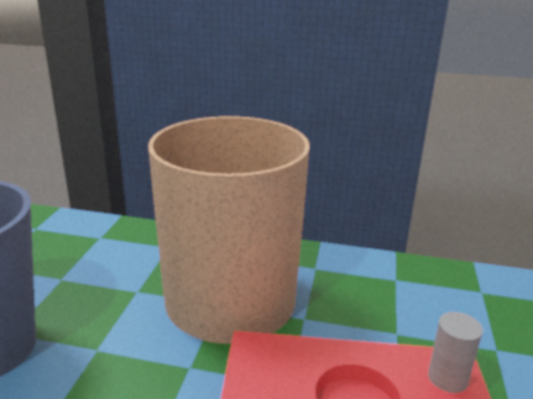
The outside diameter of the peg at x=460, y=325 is 18mm.
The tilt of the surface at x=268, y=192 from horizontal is 89°.
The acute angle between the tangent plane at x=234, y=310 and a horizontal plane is 89°.
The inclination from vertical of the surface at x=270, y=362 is 90°.
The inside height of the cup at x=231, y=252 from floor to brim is 93mm.
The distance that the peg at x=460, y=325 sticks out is 31mm.
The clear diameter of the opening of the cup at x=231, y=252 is 79mm.
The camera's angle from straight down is 63°.
